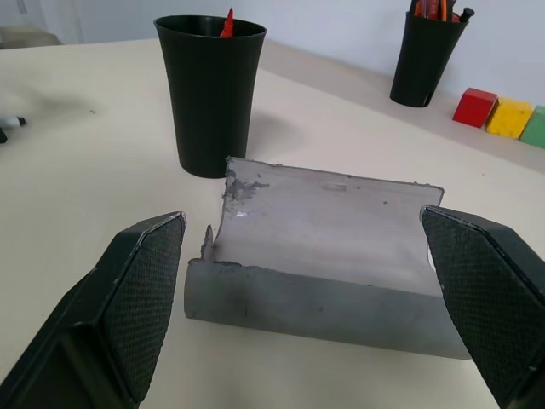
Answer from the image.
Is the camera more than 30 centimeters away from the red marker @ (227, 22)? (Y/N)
N
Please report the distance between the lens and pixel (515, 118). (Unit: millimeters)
Approximately 429 millimeters
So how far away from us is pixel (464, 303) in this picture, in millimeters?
Approximately 79 millimeters
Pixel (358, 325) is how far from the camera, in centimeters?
Approximately 16.3 centimeters
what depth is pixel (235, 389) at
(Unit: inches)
Approximately 5.9 inches
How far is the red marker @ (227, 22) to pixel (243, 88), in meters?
Approximately 0.046 meters
